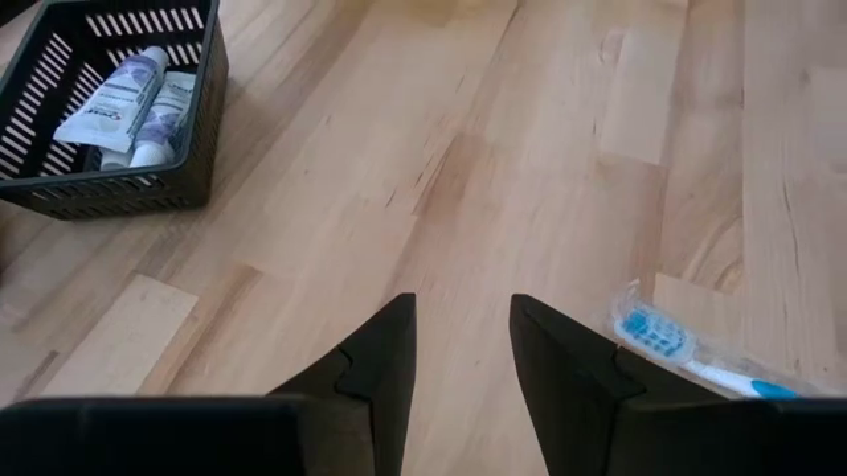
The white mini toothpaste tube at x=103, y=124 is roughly 37 mm across.
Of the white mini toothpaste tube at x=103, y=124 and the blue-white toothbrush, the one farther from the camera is the white mini toothpaste tube.
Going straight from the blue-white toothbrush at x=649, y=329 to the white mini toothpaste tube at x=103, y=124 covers 323 mm.
